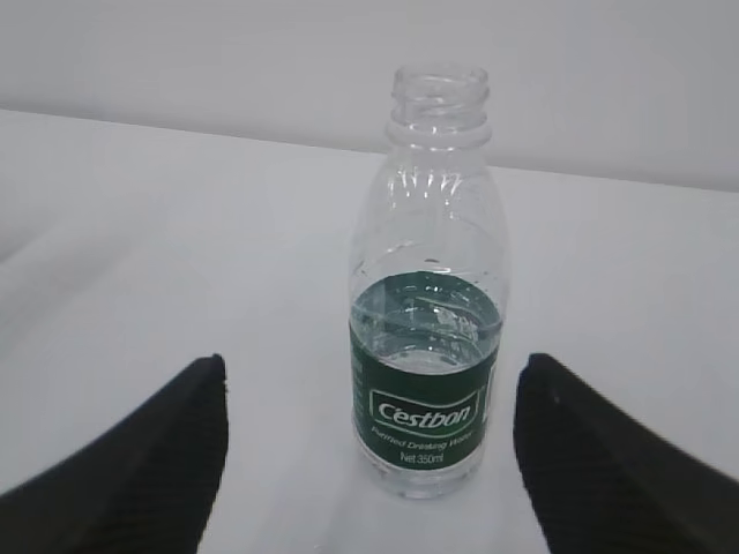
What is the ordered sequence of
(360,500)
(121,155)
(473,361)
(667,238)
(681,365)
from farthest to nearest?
(121,155)
(667,238)
(681,365)
(360,500)
(473,361)

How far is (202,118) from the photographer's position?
1.889 feet

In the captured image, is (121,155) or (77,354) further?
(121,155)

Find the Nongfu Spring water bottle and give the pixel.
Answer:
(428, 299)

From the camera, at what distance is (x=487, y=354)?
0.205 meters

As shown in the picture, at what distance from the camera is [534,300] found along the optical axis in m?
0.356

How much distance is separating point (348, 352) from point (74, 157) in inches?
14.65

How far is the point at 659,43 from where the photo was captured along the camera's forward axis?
42.8 cm

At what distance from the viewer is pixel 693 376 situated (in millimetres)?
301

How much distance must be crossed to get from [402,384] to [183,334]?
0.585ft

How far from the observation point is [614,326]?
33.5 centimetres

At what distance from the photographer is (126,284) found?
37.4 centimetres

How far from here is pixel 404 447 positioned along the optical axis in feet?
0.729

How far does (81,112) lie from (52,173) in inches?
5.22

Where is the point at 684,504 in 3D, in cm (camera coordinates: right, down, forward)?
(3.7, 2.9, 6.7)

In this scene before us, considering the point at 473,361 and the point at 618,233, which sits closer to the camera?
the point at 473,361

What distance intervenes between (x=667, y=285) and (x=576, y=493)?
31.7 cm

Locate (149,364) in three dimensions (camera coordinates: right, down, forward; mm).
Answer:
(-123, 60, 315)

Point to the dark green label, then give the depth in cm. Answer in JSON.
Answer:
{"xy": [424, 409], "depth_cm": 20.8}
